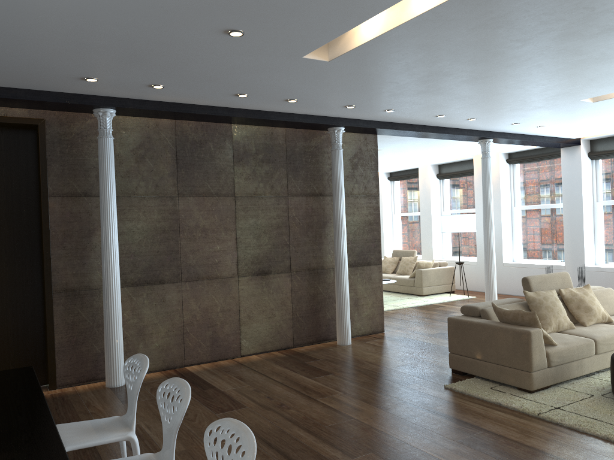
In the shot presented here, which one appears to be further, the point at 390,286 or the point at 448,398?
the point at 390,286

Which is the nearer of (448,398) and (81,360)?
(448,398)

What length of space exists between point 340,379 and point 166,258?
7.86 feet

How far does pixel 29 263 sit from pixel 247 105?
291cm

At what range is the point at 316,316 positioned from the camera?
23.6 feet

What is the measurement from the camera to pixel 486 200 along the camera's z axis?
8604mm

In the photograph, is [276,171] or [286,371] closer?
[286,371]

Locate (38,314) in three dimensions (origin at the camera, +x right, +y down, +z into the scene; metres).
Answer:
(-2.85, 0.90, 5.65)

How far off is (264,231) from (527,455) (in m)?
4.09

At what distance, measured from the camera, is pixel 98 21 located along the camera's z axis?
3.51m

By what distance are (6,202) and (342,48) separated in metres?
3.79

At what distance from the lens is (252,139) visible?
22.1ft

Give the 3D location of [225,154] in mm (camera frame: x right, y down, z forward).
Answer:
(-999, -925, 6536)

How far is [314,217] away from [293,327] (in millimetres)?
1496

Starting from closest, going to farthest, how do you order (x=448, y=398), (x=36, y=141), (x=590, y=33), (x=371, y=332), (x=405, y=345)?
(x=590, y=33)
(x=448, y=398)
(x=36, y=141)
(x=405, y=345)
(x=371, y=332)

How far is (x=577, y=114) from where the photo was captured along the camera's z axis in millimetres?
7328

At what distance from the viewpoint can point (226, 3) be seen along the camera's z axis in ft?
10.8

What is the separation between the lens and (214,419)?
14.7 ft

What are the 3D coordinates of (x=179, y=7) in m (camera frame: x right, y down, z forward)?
(-0.80, -1.39, 3.33)

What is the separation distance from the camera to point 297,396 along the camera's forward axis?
499 cm

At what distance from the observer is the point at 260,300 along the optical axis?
6.75m

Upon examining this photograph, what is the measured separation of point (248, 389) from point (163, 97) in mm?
3111

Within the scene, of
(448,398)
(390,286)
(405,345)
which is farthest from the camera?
(390,286)
